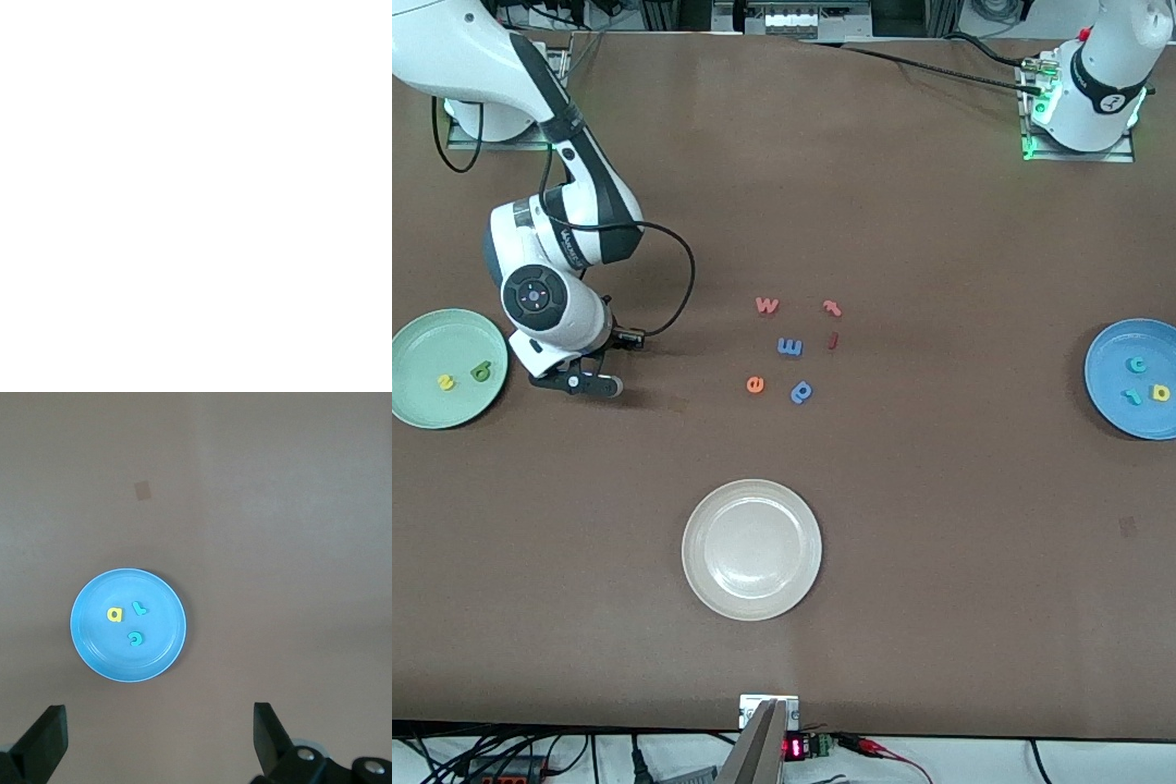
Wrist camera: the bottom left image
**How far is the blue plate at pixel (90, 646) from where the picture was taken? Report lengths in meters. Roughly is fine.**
That's 0.55 m.

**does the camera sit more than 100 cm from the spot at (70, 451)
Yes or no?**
no

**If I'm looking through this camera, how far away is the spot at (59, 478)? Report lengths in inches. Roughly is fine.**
About 21 in from the camera.

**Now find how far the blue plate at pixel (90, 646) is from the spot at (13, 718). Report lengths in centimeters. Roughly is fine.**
About 21 cm, straight-line.

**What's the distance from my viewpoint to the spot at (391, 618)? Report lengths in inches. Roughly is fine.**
Roughly 22 in.

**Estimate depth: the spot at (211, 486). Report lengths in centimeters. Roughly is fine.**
About 54 cm from the camera.

